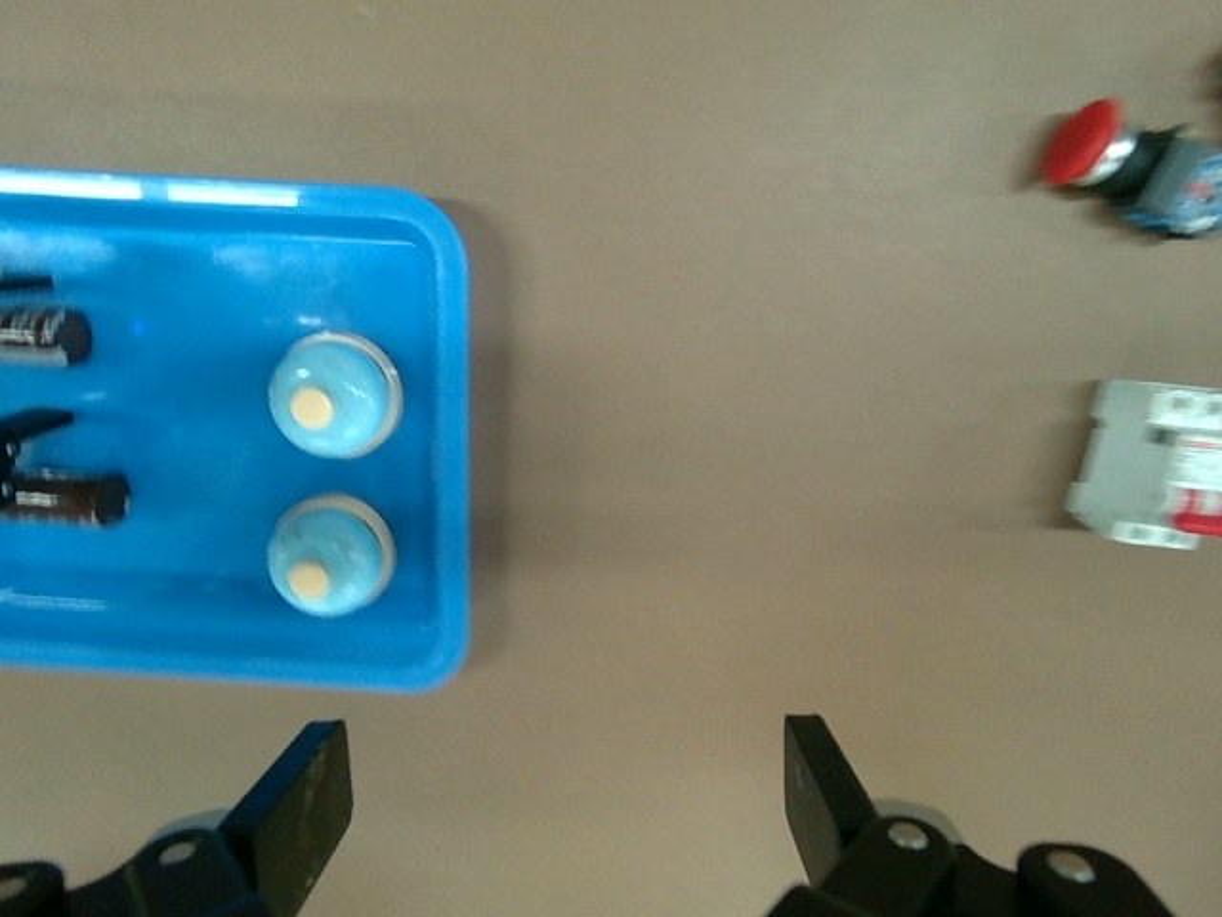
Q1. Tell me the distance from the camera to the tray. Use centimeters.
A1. 37.5 centimetres.

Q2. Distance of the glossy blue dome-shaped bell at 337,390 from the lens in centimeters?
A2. 35.1 centimetres.

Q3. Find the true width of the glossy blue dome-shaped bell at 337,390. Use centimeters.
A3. 6.2 centimetres.

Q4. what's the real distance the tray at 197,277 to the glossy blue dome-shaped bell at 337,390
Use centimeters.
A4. 10.3 centimetres.

